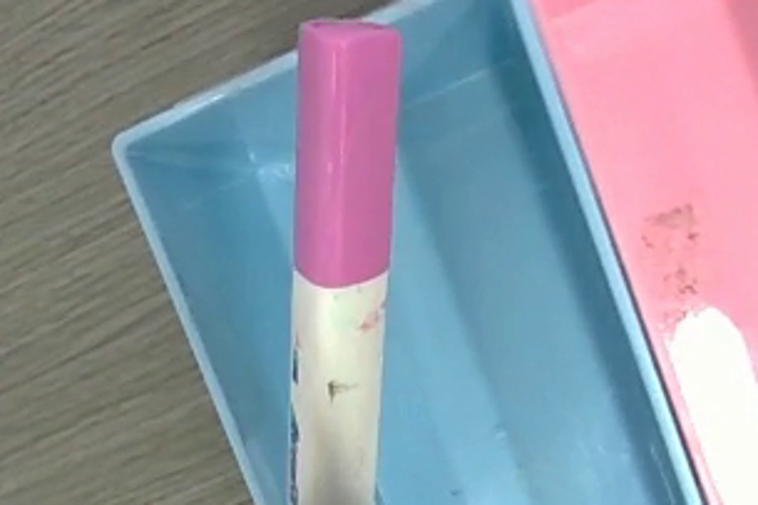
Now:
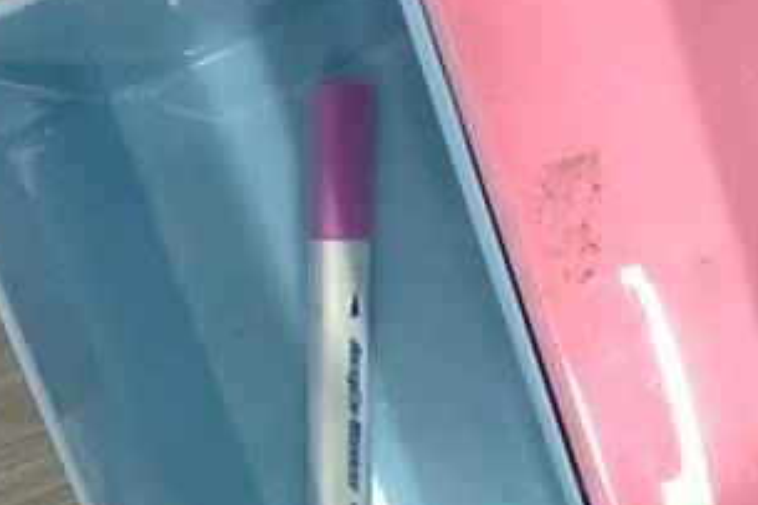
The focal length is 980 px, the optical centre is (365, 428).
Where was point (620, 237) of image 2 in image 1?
[714, 279]
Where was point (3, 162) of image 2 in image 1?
[191, 225]
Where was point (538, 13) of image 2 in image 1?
[635, 85]
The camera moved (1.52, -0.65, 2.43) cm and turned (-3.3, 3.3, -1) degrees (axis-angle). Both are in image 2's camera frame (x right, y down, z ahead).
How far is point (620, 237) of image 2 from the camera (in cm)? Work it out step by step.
Same point in image 1: (714, 279)
Lens distortion: small
With the camera's turn undone = (714, 279) rotated by (3.3, -3.3, 1) degrees = (658, 230)
Shift in x = 658 - 620 = 38 px
Pixels from centre = 658 - 365 = 293 px
Depth = (focal length · move right - pixels from centre · move ahead) / shift = (980 · 1.52 - 293 · 2.43) / 38 = (1489.6 - 711.99) / 38 = 777.61 / 38 = 20.5 cm
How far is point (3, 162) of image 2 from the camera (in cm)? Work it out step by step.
Same point in image 1: (191, 225)
Lens distortion: small
With the camera's turn undone = (191, 225) rotated by (3.3, -3.3, 1) degrees = (133, 159)
Shift in x = 133 - 3 = 130 px
Pixels from centre = 133 - 365 = -232 px
Depth = (focal length · move right - pixels from centre · move ahead) / shift = (980 · 1.52 - (-232) · 2.43) / 130 = (1489.6 - (-563.76)) / 130 = 2053.36 / 130 = 15.8 cm
